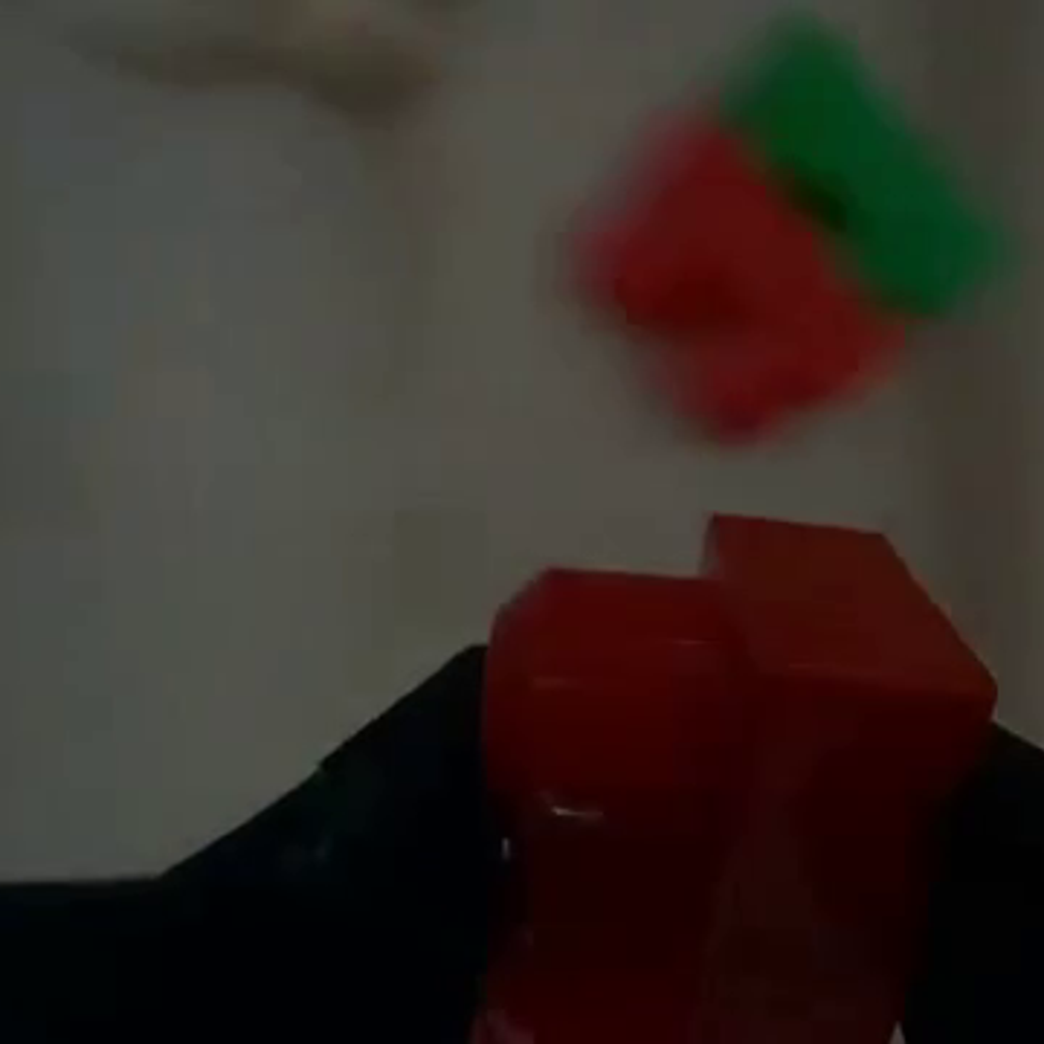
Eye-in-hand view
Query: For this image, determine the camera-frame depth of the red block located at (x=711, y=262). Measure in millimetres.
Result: ~194 millimetres
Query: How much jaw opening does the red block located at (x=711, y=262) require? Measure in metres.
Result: ~0.042 metres
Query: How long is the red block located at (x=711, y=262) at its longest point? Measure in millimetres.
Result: ~60 millimetres
